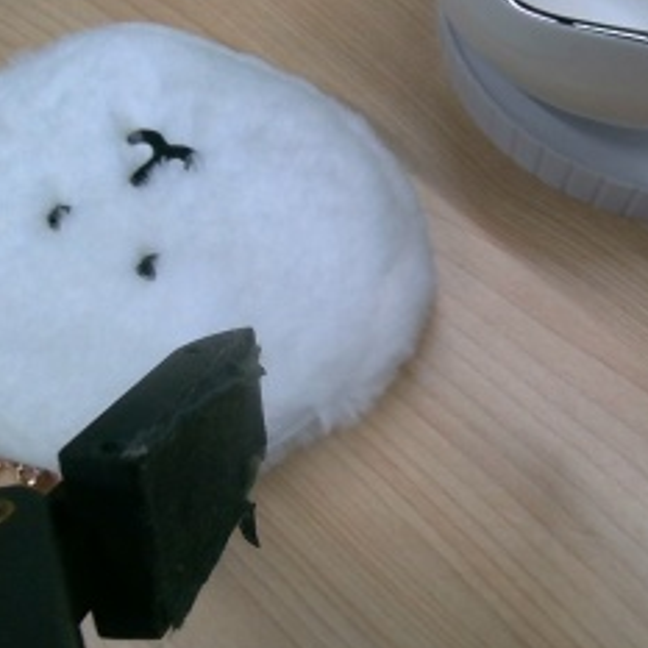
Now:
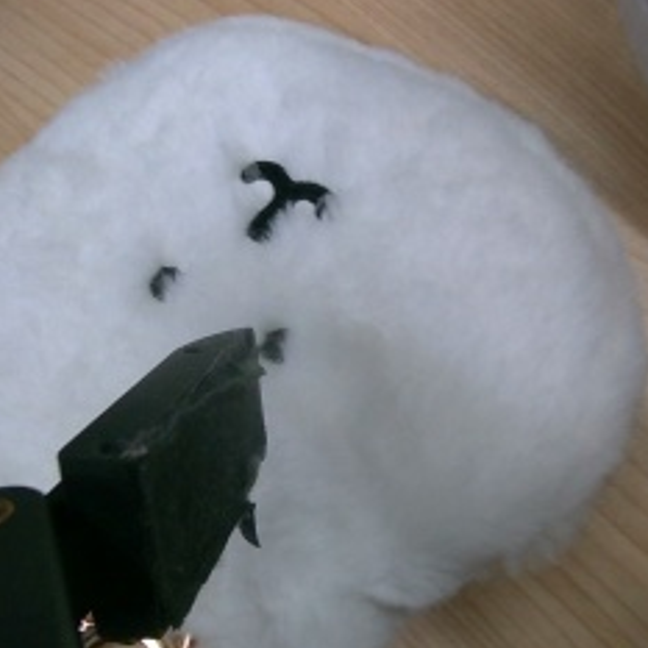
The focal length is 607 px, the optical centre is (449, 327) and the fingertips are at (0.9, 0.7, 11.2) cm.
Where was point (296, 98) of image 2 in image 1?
[173, 84]
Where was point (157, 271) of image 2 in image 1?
[54, 207]
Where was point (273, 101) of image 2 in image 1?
[155, 85]
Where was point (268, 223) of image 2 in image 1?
[146, 173]
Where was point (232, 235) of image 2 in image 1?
[117, 180]
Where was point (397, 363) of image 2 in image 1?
[242, 271]
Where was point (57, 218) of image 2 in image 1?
out of view
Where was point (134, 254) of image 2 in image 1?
[35, 192]
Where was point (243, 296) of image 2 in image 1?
[124, 225]
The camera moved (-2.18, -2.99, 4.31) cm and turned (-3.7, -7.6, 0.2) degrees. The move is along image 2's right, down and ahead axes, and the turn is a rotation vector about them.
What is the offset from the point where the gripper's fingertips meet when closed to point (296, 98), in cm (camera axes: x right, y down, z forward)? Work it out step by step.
In image 1: (173, 84)
Lens distortion: small
Without the rotation = (173, 84) rotated by (3.7, 7.6, -0.2) degrees = (258, 52)
Parallax in y = 52 - 98 = -46 px
Pixels from centre = 52 - 327 = -275 px
Depth = (focal length × move down - pixels from centre × move ahead) / parallax = (607 × (-2.99) - (-275) × 4.31) / (-46) = (-1814.93 - (-1185.25)) / (-46) = -629.68 / (-46) = 13.7 cm
Right of the camera = (x - centre x) × depth / focal length = (296 - 449) × 13.7 / 607 = -3.5 cm
Down from the camera = (y - centre y) × depth / focal length = (98 - 327) × 13.7 / 607 = -5.2 cm
Offset = (right, down, depth) - fingertips = (-3.5, -5.2, 13.7) - (0.9, 0.7, 11.2) = (-4.4, -5.9, 2.5) cm
Between the fingers? no
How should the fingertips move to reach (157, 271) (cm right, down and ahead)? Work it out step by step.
In image 1: (54, 207)
Lens distortion: small
Without the rotation = (54, 207) rotated by (3.7, 7.6, -0.2) degrees = (155, 177)
Parallax in y = 177 - 271 = -94 px
Pixels from centre = 177 - 327 = -150 px
Depth = (focal length × move down - pixels from centre × move ahead) / parallax = (607 × (-2.99) - (-150) × 4.31) / (-94) = (-1814.93 - (-646.5)) / (-94) = -1168.43 / (-94) = 12.4 cm
Right of the camera = (x - centre x) × depth / focal length = (157 - 449) × 12.4 / 607 = -6.0 cm
Down from the camera = (y - centre y) × depth / focal length = (271 - 327) × 12.4 / 607 = -1.1 cm
Offset = (right, down, depth) - fingertips = (-6.0, -1.1, 12.4) - (0.9, 0.7, 11.2) = (-6.9, -1.8, 1.2) cm
Between the fingers? no
